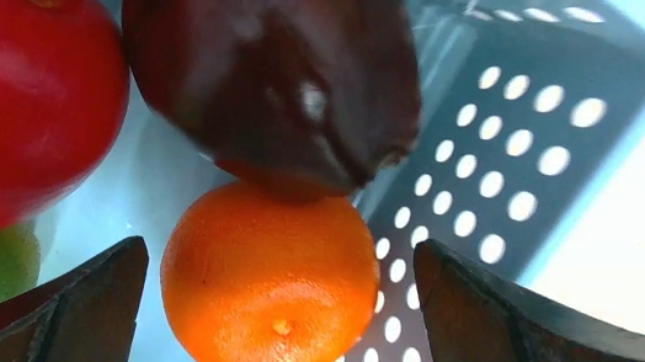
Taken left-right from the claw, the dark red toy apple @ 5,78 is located 61 mm to the left.
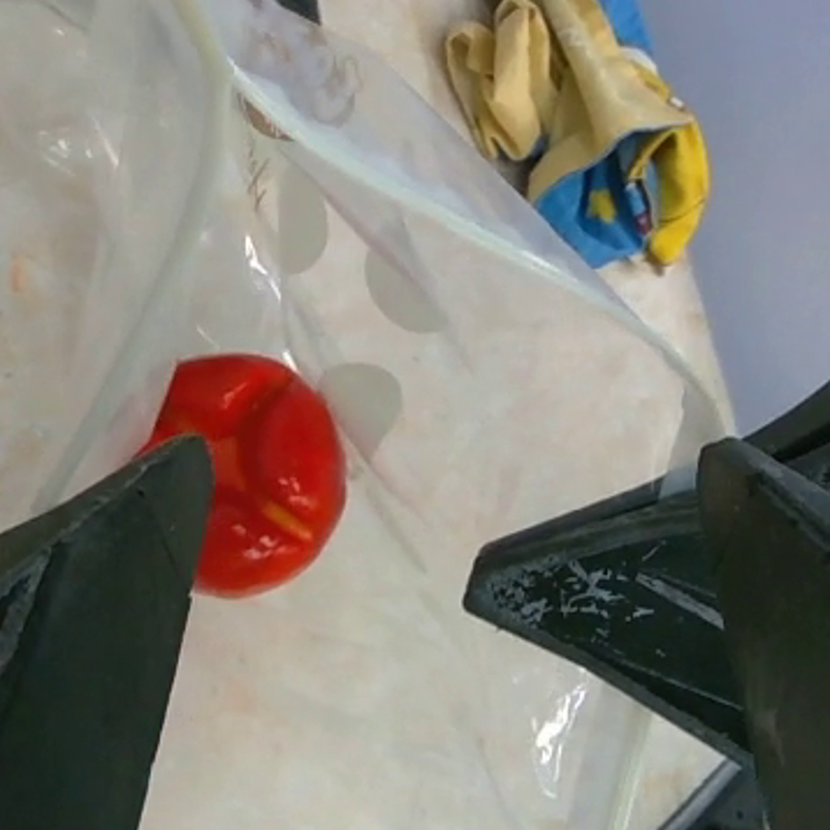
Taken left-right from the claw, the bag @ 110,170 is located 143 mm to the left.
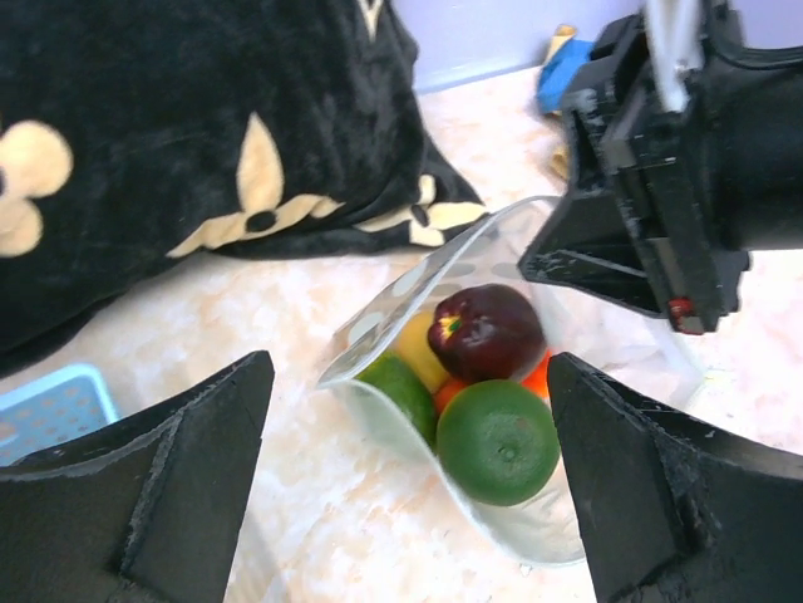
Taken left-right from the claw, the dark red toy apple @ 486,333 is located 48 mm to the right.
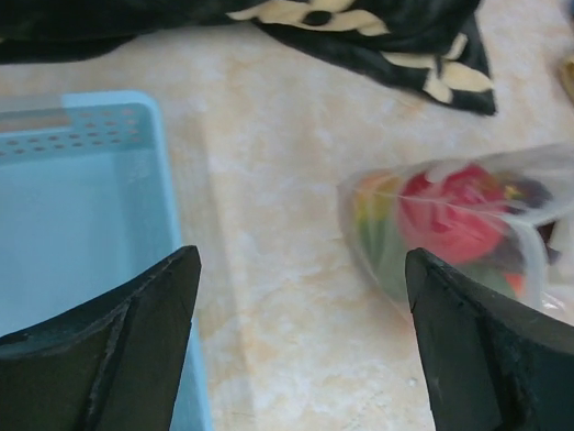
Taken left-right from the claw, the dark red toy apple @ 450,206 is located 90 mm to the right.
